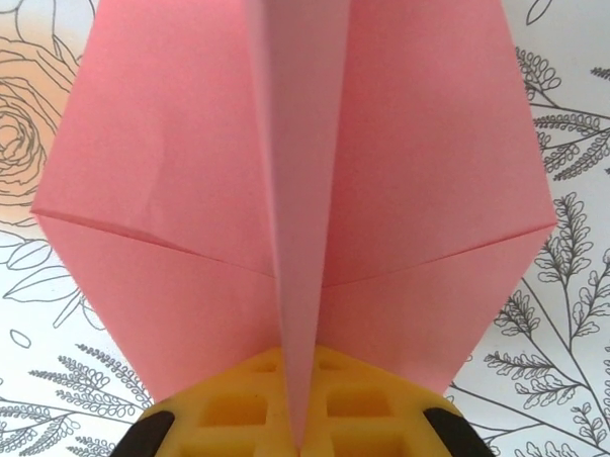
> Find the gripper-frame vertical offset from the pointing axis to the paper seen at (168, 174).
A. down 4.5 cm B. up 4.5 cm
B
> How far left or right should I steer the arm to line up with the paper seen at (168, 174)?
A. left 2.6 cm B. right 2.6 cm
A
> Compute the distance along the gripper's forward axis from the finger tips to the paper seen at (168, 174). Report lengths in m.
0.007 m
